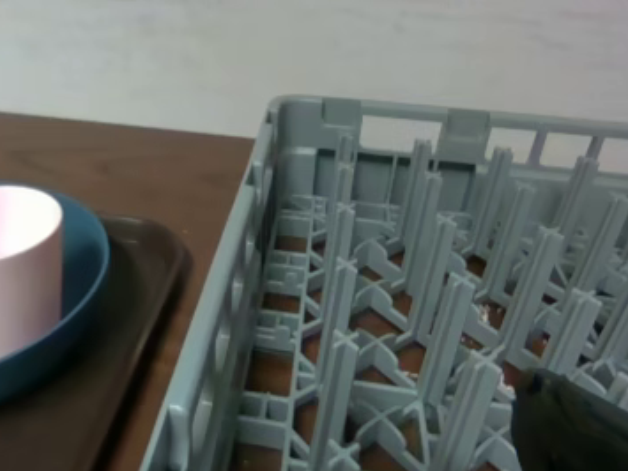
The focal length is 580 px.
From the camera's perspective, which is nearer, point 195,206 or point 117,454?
point 117,454

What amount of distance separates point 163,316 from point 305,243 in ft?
0.43

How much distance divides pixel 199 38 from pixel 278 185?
21.4cm

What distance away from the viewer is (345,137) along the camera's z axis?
18.13 inches

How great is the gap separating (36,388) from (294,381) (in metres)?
0.14

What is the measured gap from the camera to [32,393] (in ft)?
0.97

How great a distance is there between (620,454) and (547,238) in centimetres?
25.4

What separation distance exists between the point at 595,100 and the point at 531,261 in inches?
12.57

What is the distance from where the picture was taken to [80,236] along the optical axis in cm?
35.6

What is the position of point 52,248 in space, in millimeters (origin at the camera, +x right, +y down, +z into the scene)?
(-132, 7, 273)

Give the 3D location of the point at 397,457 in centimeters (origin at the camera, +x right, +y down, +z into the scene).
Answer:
(3.8, 10.5, 28.7)

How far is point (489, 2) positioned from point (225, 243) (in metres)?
0.41

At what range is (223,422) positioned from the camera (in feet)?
0.83

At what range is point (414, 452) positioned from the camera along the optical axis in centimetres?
29.3

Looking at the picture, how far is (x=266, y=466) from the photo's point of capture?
0.923 feet

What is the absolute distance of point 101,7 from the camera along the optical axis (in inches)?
22.00

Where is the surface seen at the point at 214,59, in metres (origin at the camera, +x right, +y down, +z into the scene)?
(-0.103, -0.182, 0.580)

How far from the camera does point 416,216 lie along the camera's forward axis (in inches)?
16.32

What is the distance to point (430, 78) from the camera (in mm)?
579

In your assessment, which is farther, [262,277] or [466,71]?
[466,71]

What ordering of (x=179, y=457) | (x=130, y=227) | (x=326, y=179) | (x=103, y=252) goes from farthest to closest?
(x=326, y=179), (x=130, y=227), (x=103, y=252), (x=179, y=457)

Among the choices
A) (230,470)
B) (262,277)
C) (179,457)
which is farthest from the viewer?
(262,277)

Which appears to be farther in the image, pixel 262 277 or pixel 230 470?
pixel 262 277
